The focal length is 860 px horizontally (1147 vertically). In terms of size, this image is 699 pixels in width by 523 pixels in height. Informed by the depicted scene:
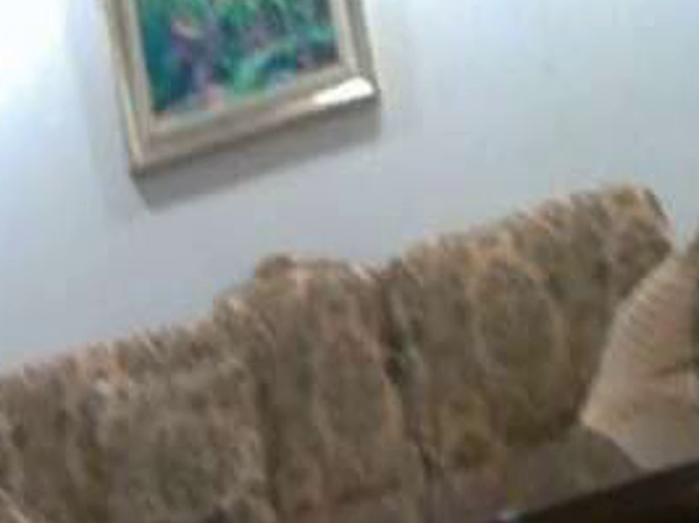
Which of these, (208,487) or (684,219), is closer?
(208,487)

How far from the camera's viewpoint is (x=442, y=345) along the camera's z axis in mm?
2305

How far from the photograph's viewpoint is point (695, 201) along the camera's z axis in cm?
278.9

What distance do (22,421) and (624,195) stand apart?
5.434 ft

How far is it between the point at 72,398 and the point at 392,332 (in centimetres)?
86.9

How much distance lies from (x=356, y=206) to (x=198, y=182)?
1.593 feet

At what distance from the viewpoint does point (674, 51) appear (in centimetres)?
285.6

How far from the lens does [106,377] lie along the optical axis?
7.173 ft

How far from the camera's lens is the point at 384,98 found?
2748mm

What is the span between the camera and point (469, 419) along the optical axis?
7.359 ft

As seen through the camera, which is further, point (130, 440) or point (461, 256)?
point (461, 256)

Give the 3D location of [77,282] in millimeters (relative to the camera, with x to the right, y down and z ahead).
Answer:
(-836, 41, 2547)

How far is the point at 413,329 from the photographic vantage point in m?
2.329

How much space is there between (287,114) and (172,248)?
47.0 cm

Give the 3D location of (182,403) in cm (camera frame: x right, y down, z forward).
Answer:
(-41.9, 26.5, 210.6)

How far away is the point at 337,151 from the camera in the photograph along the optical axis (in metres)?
2.707

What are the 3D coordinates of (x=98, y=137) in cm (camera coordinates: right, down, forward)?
(-78.2, -29.4, 262.4)

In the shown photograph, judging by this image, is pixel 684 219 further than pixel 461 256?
Yes

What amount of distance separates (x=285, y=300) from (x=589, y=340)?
77.9 centimetres

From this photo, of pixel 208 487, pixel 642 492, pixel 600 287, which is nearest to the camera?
pixel 642 492

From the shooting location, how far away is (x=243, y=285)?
2.462m

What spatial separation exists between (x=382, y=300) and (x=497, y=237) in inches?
12.77

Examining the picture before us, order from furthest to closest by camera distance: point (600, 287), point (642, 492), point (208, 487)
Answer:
1. point (600, 287)
2. point (208, 487)
3. point (642, 492)
